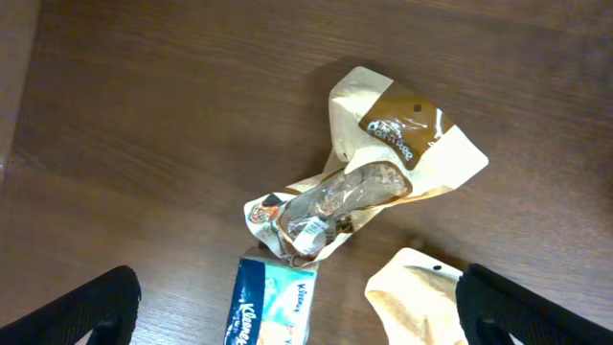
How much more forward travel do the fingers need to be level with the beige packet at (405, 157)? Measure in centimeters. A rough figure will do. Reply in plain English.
Looks like 20 centimeters.
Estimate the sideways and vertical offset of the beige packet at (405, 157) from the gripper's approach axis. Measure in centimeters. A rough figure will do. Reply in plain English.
The sideways and vertical offset from the gripper's axis to the beige packet at (405, 157) is 9 centimeters to the right and 4 centimeters down.
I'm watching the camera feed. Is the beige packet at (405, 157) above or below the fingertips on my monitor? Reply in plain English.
The beige packet at (405, 157) appears above the fingertips in the image.
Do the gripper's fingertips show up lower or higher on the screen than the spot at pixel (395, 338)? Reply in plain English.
In the 2D image, the gripper's fingertips appear higher than the spot at pixel (395, 338).
